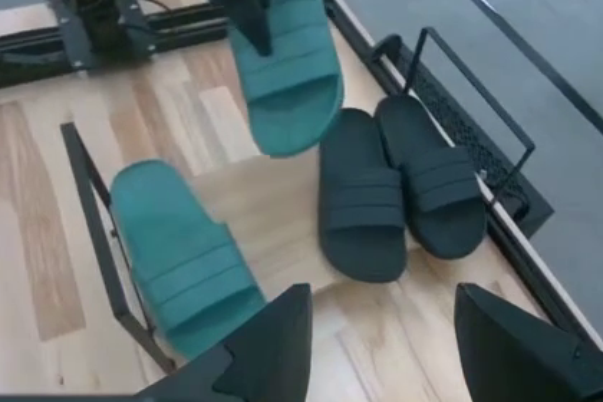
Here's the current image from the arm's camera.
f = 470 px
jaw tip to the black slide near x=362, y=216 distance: 39.3 cm
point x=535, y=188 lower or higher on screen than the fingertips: higher
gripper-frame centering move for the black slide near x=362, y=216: 1.1 cm right / 11.7 cm down
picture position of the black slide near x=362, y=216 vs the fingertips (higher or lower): higher
